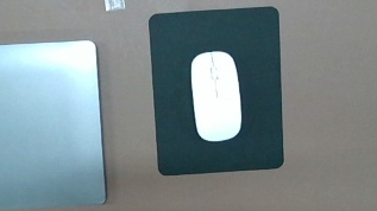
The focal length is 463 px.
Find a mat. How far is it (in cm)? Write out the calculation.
Position in the image: (177, 145)
Opposite edges: (213, 9), (222, 171)
Size in the image = √((222 − 213)² + (171 − 9)²) = 162 px
Real size ≈ 20.6 cm
Distance = focal length × real size / size in the image = 463 × 20.6 / 162 = 58.9 cm
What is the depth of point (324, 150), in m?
0.597
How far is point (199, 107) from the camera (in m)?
0.581
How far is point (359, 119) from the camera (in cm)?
59.2
